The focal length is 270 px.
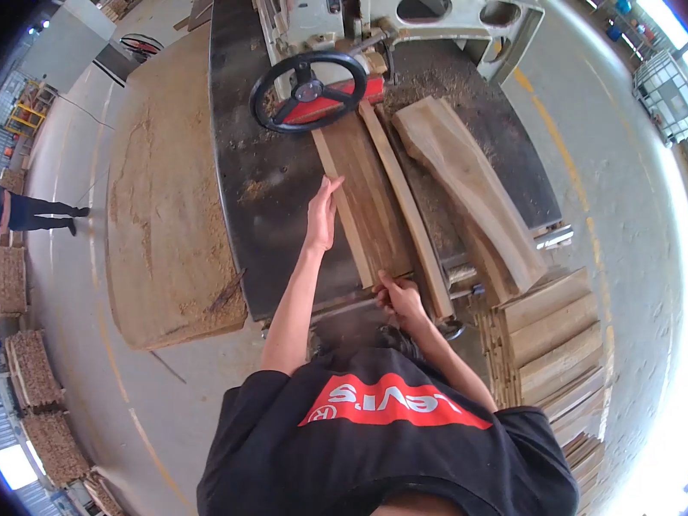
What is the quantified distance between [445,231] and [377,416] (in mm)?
456

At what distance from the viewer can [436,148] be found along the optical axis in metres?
0.546

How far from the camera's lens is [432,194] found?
58.4 cm

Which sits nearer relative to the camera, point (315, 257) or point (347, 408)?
point (347, 408)

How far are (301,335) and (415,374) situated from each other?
200 millimetres

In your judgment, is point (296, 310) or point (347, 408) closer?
point (347, 408)

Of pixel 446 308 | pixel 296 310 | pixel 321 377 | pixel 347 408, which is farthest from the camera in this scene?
pixel 446 308

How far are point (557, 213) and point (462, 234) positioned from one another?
33.3 cm

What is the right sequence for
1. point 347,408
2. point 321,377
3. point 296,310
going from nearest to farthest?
1. point 347,408
2. point 321,377
3. point 296,310

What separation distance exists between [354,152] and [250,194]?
275 millimetres

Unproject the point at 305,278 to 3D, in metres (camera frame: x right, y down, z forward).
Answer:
(-0.069, 0.037, 0.477)

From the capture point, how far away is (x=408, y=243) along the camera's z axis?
564mm

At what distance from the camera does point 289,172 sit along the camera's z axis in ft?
2.043

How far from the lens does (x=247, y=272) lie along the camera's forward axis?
2.016 feet

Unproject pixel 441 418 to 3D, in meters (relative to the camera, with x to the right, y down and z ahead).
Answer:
(0.105, 0.174, 0.235)

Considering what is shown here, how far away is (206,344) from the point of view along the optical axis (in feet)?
4.485

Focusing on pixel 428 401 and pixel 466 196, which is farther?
pixel 466 196

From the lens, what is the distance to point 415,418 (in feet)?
0.772

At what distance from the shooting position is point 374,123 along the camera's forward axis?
1.808 feet

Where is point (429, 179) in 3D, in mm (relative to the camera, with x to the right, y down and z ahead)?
(198, -187, 581)

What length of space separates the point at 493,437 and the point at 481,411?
2.30 inches

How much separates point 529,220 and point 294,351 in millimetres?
628

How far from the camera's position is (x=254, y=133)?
0.633m
